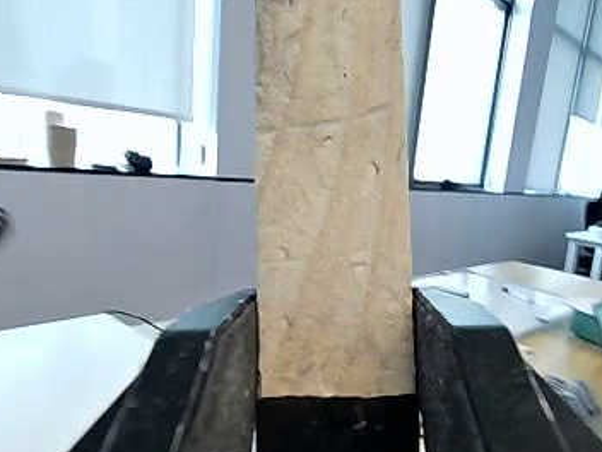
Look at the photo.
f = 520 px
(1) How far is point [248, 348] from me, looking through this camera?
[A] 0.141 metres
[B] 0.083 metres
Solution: B
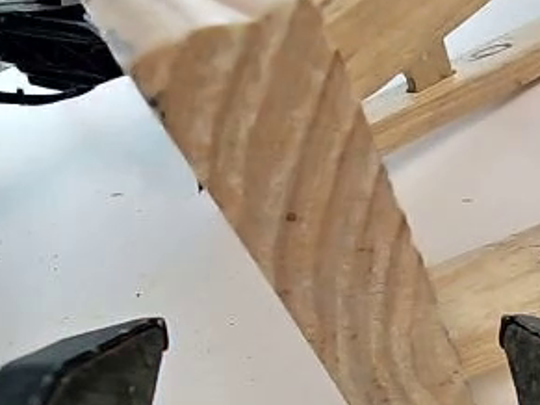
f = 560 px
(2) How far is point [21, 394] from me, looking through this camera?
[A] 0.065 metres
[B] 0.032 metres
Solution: A
